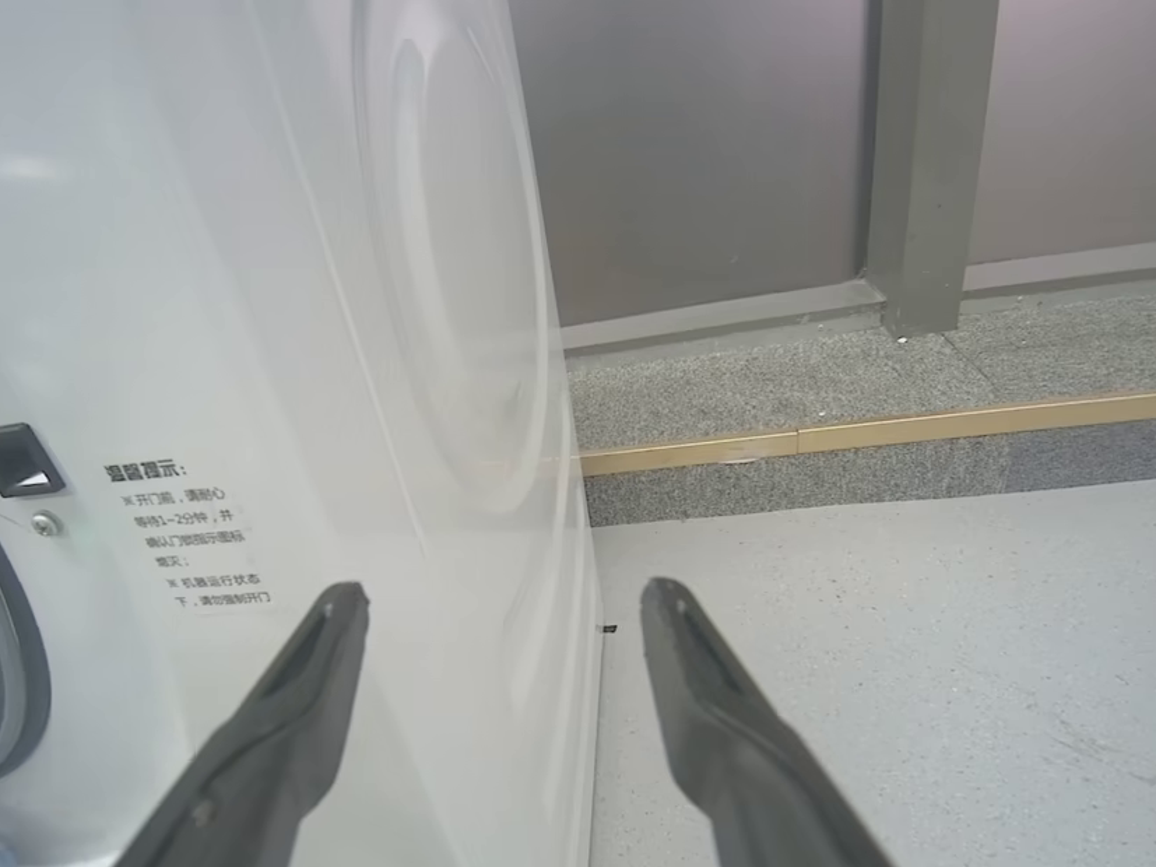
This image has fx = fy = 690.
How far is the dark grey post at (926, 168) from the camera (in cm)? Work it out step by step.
True span ≈ 12.6 cm
Edge pixels: (870, 167), (977, 170)
Span in the image = √((977 − 870)² + (170 − 167)²) = 107 px
Depth = focal length × true span ÷ span in the image = 690 × 12.6 ÷ 107 = 81.3 cm
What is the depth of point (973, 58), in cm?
76.6
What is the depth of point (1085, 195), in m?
0.884
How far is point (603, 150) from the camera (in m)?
0.930
